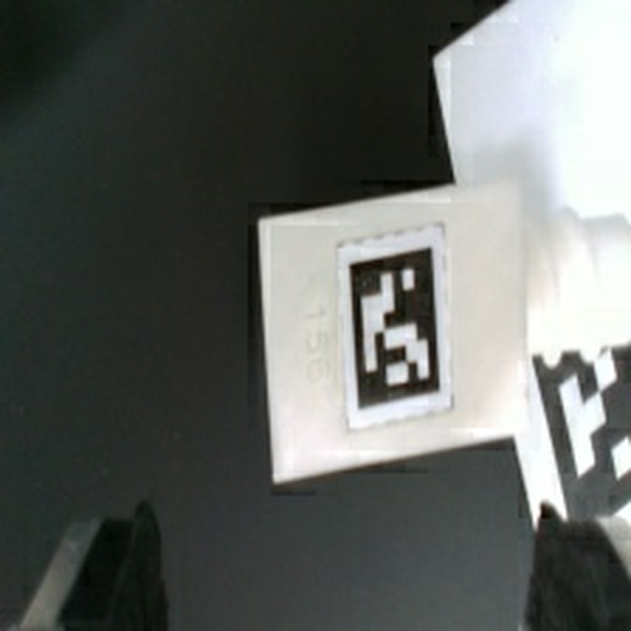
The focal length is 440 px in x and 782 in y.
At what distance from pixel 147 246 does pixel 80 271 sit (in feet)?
0.067

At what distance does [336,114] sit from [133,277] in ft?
0.223

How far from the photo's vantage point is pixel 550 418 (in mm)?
144

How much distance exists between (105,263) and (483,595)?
0.133 metres

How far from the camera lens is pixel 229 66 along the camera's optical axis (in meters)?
0.135

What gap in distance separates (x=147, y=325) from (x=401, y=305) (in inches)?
3.09

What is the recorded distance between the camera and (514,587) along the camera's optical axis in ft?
0.480

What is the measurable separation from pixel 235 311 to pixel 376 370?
0.168 feet

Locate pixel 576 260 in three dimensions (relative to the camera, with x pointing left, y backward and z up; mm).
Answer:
(-64, -112, 7)

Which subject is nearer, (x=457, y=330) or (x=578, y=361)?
(x=457, y=330)

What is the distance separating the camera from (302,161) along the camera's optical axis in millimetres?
137

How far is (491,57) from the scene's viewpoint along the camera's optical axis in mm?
139

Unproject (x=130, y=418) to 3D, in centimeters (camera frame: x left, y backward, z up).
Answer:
(5.8, -13.8, -1.9)

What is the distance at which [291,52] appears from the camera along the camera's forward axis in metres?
0.136

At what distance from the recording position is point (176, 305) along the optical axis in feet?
0.449

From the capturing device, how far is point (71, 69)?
0.435 ft

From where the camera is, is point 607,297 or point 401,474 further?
point 401,474

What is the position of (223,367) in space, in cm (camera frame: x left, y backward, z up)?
(3.0, -13.8, -1.0)

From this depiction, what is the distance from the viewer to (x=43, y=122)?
0.133 m

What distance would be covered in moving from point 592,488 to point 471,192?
0.269ft

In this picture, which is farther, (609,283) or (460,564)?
(460,564)
